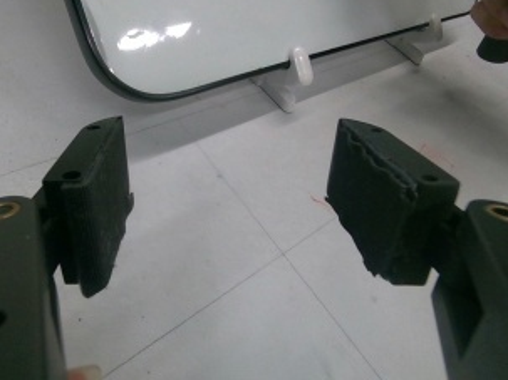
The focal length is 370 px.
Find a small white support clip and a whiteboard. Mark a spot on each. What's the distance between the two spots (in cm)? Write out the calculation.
Small white support clip: pixel (277, 82), depth ≈ 22.5 cm
Whiteboard: pixel (181, 34), depth ≈ 17.0 cm
Gap across the image ≈ 5.6 cm
Depth gap = 22.5 − 17.0 = 5.5 cm
Straight-line distance = √(gap across the image² + depth gap²) = √(5.6² + 5.5²) = 7.8 cm
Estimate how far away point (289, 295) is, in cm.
15.9
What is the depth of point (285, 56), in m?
0.21
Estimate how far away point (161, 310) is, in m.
0.14
